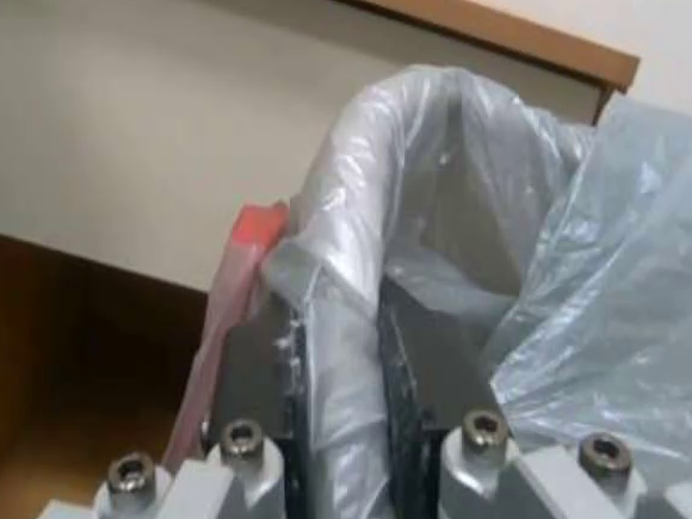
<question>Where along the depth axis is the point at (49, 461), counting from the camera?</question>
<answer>around 51.1 centimetres</answer>
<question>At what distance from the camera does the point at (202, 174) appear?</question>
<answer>around 34.6 centimetres</answer>
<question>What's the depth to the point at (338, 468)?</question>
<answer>around 11.2 centimetres</answer>
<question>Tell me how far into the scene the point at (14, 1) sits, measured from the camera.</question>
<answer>around 31.0 centimetres</answer>
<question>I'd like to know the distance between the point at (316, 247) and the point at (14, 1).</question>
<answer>around 27.0 centimetres</answer>
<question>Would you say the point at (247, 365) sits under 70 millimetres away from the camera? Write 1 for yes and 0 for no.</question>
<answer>0</answer>
